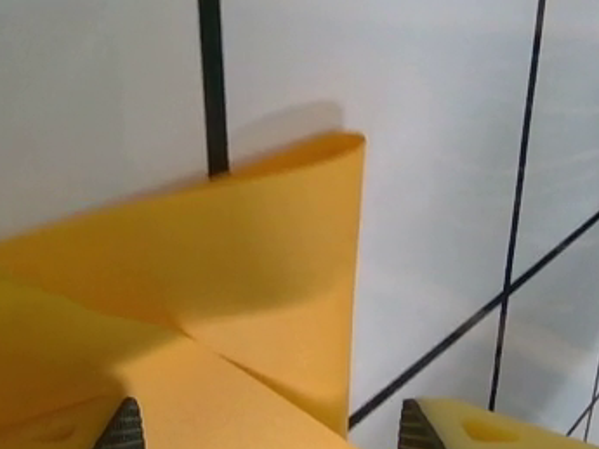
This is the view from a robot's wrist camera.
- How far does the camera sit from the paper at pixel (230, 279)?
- 10.0 centimeters
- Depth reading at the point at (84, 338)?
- 8.5 centimeters
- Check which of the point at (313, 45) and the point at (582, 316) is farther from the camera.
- The point at (582, 316)
